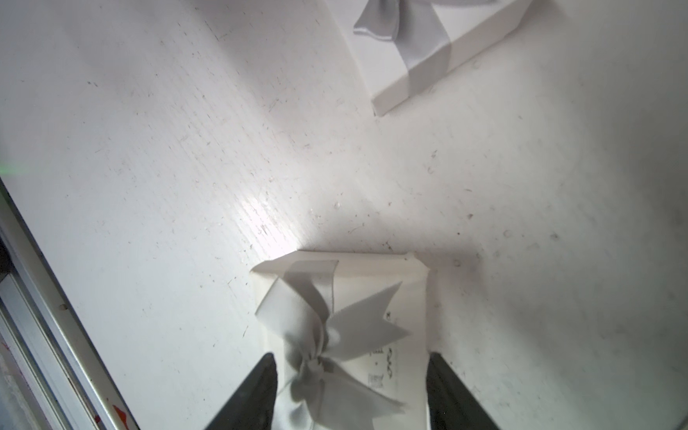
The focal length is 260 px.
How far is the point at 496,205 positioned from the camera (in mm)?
136

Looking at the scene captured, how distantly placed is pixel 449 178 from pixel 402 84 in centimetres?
5.2

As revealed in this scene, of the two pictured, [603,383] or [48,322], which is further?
[48,322]

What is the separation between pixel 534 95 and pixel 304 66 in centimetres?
12.6

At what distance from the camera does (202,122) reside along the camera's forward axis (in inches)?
6.90

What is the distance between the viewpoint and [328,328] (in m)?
0.108

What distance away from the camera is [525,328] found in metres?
0.134

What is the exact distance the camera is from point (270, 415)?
88 mm

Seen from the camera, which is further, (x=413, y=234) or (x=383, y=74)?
(x=413, y=234)

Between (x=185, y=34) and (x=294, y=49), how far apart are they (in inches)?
3.08

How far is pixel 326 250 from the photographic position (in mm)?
158

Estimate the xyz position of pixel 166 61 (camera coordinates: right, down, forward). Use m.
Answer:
(-0.119, -0.096, 0.181)

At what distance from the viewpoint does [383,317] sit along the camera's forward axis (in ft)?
0.353

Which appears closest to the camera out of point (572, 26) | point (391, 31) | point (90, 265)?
point (391, 31)

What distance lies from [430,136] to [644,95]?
0.320 ft

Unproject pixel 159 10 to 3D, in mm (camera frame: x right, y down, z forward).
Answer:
(-124, -128, 181)

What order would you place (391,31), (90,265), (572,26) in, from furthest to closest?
(90,265)
(572,26)
(391,31)

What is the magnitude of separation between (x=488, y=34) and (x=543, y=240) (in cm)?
9.6

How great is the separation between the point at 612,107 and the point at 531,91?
3.7 centimetres

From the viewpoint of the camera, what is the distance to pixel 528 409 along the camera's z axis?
13.5 cm

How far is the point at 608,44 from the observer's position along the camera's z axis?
0.122 meters

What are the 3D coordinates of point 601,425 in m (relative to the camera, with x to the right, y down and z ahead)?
(0.129, 0.099, 0.127)
